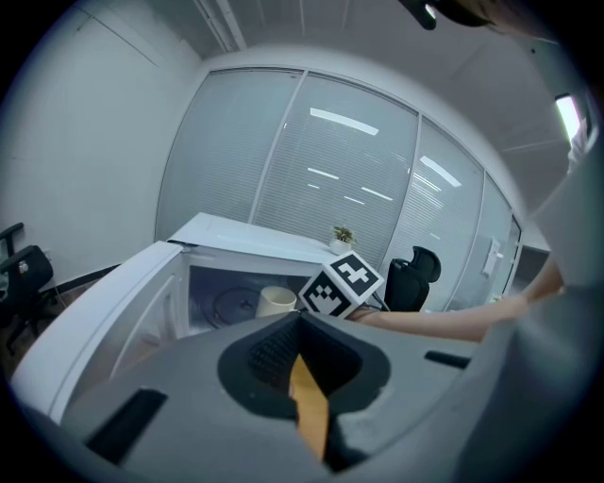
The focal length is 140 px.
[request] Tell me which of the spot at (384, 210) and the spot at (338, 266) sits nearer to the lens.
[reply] spot at (338, 266)
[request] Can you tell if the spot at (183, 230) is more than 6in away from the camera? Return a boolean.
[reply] True
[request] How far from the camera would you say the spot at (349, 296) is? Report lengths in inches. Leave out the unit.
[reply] 5.7
